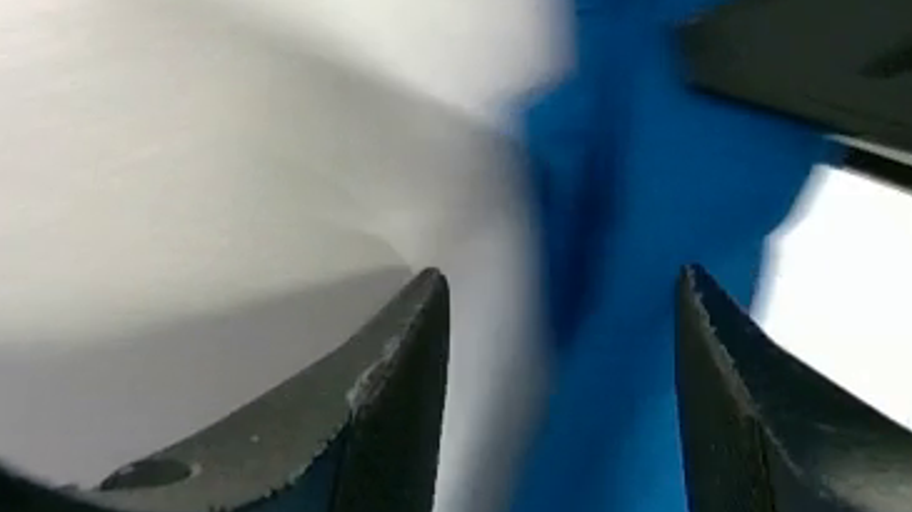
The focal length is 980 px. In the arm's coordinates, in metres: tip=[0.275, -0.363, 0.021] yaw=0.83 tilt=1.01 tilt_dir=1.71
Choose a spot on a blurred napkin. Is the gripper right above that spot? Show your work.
Blurred napkin: pixel (648, 156)
Going straight down, the gripper lands at: (487, 263)
Gap right in the picture: about 0.026 m
Gap up in the picture: about 0.016 m
Picture right, in the arm's axes = (cos(yaw), sin(yaw)) = (cos(0.83), sin(0.83)) = (0.675, 0.738)
Picture up, in the arm's axes = (-sin(yaw), cos(yaw)) = (-0.738, 0.675)
Move = gap right * picture right + gap up * picture up = 0.026 * (0.675, 0.738) + 0.016 * (-0.738, 0.675) = (0.006, 0.030) m
New position = tip + move = (0.275, -0.363) + (0.006, 0.030) = (0.281, -0.333) m
Length of the move = sqrt(0.006^2 + 0.030^2) = 0.031 m
Lined up (within 0.02 m)? 0.031 >= 0.02, so no
